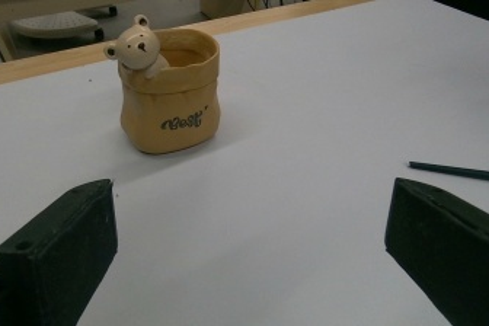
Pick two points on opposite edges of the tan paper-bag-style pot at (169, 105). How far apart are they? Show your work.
True span ~ 10.1 cm
Edge pixels: (168, 29), (168, 152)
Apparent span = 152 - 29 = 123 px
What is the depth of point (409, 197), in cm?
8.4
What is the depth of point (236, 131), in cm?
29.3
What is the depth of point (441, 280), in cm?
7.5
